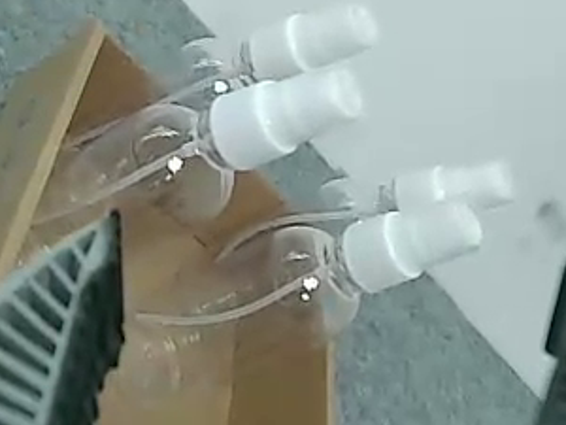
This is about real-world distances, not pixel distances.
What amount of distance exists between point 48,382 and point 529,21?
1.563ft

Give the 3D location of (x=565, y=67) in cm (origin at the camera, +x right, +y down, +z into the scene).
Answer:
(17.1, -8.9, 53.1)

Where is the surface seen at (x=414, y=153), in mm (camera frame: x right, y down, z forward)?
(88, -40, 583)

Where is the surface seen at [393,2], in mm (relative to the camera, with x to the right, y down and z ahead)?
(68, -129, 523)

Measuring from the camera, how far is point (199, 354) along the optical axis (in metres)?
0.386

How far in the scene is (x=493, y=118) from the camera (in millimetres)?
560

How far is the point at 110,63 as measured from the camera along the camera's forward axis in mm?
366

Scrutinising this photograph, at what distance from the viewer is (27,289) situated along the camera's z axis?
109mm

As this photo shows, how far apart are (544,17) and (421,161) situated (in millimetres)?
125

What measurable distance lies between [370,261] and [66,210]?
0.115 m

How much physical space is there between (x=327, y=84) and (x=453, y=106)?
0.308 m

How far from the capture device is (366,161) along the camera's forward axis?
594mm

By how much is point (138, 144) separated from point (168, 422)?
0.405ft

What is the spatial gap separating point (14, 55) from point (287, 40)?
0.135 m

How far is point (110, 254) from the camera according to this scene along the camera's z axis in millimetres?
122

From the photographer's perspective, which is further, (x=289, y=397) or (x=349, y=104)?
(x=289, y=397)

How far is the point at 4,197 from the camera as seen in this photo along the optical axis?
279mm

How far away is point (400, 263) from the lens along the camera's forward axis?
1.003 ft

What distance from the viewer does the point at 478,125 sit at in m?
0.564
